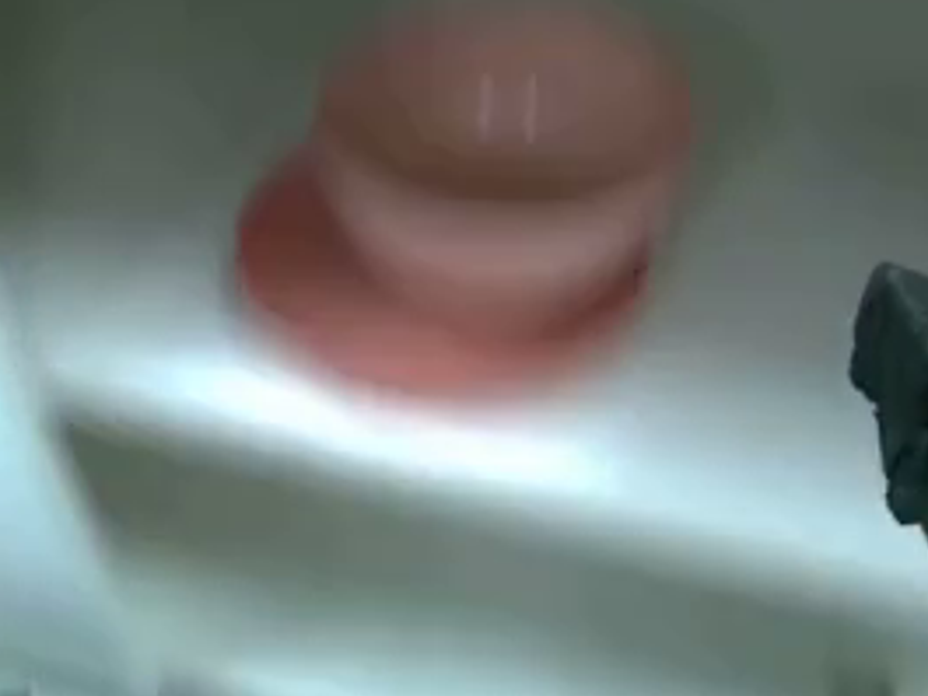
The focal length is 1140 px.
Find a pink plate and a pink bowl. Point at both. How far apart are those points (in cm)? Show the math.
Pink plate: at (365, 337), depth ≈ 40.8 cm
Pink bowl: at (506, 120), depth ≈ 43.7 cm
Difference across the image ≈ 9.9 cm
Depth difference = 43.7 - 40.8 = 2.9 cm
Straight-line distance = √(difference across the image² + depth difference²) = √(9.9² + 2.9²) = 10.3 cm
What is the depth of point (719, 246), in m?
0.429
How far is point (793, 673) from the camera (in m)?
0.589
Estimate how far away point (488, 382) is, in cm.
39.8
